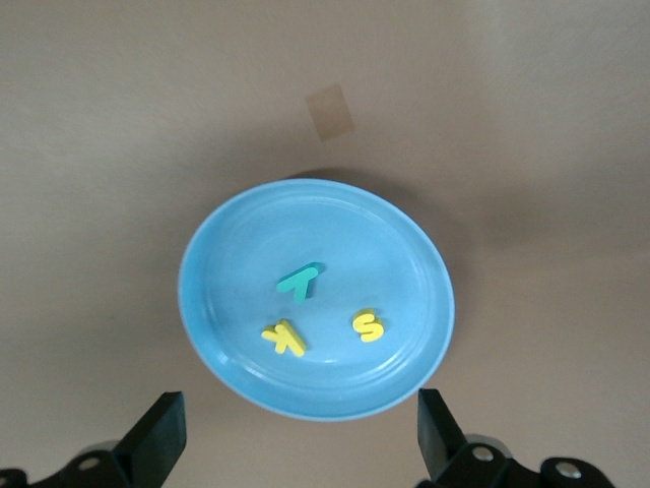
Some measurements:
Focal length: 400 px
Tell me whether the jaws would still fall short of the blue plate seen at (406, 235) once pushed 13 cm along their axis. no
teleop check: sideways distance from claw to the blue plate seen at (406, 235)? 2.5 in to the right, more or less.
